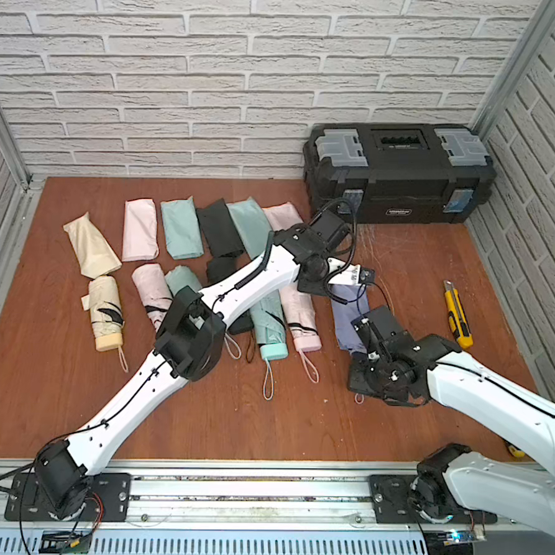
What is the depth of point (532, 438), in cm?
47.6
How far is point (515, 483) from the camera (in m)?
0.546
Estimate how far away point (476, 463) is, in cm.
62.2
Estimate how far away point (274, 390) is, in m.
0.870
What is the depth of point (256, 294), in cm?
71.2
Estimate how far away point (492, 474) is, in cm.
58.4
